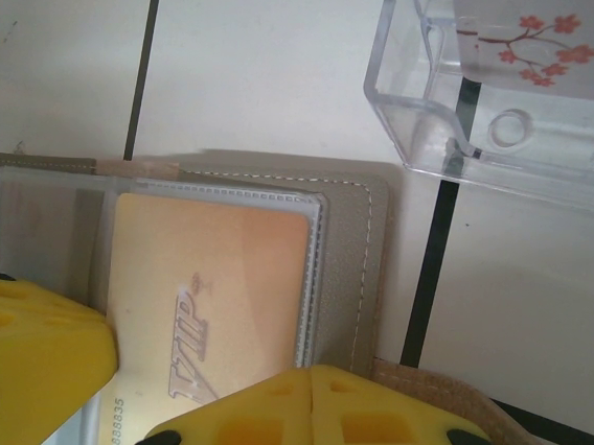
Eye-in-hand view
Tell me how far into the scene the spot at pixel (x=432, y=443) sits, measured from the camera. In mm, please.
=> About 58mm.
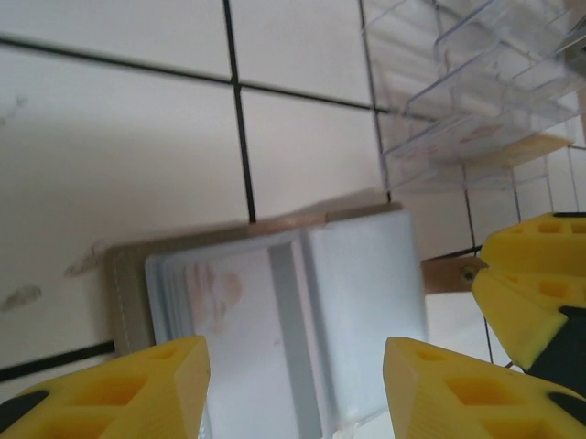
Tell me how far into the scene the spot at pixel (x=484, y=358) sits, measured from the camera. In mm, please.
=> About 271mm.
